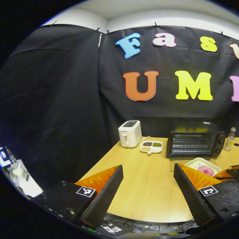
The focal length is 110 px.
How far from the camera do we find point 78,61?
0.728 m

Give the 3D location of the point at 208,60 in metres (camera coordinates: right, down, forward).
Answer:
(0.728, -0.631, 0.548)

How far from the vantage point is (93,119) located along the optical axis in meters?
0.935

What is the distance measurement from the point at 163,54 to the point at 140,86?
16.04 inches

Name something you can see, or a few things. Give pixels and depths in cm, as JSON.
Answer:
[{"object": "small bottle", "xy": [230, 139], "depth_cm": 36.9}, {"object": "white toaster", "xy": [129, 133], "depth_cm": 69.5}, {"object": "table", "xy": [144, 196], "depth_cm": 31.5}, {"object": "black electric oven", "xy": [194, 144], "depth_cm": 52.9}]

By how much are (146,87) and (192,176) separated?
2.874ft

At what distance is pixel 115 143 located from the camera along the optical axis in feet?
3.612

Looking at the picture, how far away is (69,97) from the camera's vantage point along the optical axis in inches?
29.21

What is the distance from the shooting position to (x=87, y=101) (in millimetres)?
874

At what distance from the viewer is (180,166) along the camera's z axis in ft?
0.364

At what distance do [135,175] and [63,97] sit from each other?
740 mm

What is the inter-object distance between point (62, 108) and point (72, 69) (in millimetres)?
352

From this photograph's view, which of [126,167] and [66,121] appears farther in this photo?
[66,121]

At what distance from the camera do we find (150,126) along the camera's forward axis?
0.899m

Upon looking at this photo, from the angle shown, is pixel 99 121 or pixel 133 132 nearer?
pixel 133 132

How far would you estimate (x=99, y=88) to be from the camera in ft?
3.144

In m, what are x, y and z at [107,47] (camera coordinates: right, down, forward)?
(-0.194, -0.805, 0.837)

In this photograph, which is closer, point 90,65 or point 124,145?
point 124,145
